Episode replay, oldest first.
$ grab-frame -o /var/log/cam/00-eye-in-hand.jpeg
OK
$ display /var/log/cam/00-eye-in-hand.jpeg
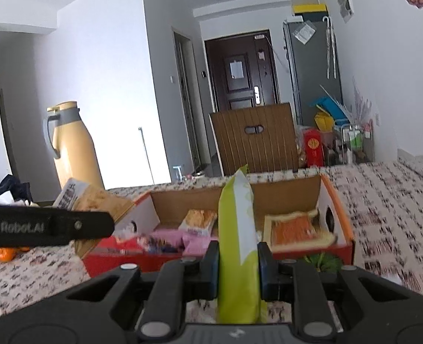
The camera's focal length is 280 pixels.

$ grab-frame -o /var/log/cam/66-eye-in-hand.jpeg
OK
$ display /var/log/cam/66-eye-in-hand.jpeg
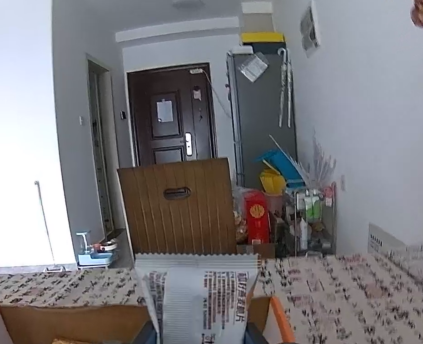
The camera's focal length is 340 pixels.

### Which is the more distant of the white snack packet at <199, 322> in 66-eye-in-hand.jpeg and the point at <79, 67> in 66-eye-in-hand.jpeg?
The point at <79, 67> in 66-eye-in-hand.jpeg lies farther out.

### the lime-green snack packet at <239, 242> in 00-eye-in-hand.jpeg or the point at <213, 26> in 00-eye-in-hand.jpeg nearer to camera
The lime-green snack packet at <239, 242> in 00-eye-in-hand.jpeg is closer.

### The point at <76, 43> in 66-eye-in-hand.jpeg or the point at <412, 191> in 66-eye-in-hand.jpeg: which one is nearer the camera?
The point at <412, 191> in 66-eye-in-hand.jpeg sits closer.

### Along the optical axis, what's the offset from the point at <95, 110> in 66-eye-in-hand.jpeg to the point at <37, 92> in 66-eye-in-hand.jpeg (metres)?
Looks like -1.10 m.

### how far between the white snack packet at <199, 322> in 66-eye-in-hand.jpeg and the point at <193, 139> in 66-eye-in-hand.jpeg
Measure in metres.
It's about 4.71 m.

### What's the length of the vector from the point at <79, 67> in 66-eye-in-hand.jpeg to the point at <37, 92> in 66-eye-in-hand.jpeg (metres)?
Around 0.71 m, point to point.

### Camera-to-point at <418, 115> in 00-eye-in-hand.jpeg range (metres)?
Approximately 1.04 m.

